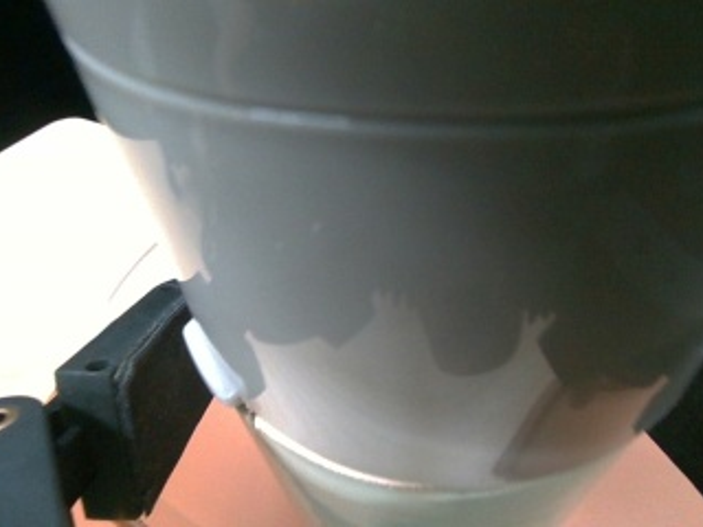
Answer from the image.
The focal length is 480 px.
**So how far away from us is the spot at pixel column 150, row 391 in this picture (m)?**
0.071

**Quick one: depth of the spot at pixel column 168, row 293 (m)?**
0.085

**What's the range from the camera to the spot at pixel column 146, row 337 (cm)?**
7.2

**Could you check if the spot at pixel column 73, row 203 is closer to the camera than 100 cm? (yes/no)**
Yes

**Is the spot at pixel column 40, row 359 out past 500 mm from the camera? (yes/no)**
No

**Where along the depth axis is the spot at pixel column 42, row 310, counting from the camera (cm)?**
33.7

